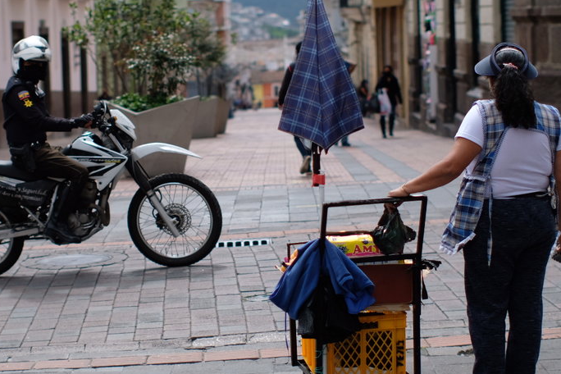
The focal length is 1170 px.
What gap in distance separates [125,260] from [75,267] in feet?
1.46

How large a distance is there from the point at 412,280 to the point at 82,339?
8.15 feet

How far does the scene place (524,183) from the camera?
5.10m

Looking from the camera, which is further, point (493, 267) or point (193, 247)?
point (193, 247)

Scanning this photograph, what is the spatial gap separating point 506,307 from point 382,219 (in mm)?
670

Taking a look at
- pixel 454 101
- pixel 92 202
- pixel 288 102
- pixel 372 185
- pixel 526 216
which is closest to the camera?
pixel 526 216

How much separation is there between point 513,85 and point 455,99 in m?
19.7

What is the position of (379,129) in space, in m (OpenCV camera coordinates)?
(2.60, -1.50, 30.82)

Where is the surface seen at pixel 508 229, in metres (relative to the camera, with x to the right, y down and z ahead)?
(0.98, 0.18, 5.07)

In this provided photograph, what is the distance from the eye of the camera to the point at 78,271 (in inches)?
355

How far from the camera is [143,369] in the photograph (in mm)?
6264

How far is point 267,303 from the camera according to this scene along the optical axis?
7652 millimetres

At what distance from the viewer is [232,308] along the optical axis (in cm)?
757

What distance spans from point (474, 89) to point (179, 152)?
12947mm

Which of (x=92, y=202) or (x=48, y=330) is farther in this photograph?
(x=92, y=202)

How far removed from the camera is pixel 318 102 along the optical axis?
6.16m

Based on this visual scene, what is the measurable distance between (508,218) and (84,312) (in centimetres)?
348

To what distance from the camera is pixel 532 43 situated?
651 inches

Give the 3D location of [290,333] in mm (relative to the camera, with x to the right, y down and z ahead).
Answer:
(49, 703, 5633)

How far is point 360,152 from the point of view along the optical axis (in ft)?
65.2

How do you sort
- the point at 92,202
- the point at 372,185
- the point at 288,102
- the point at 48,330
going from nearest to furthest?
the point at 288,102 < the point at 48,330 < the point at 92,202 < the point at 372,185

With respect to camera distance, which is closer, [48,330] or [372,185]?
[48,330]

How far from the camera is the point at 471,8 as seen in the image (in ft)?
72.4
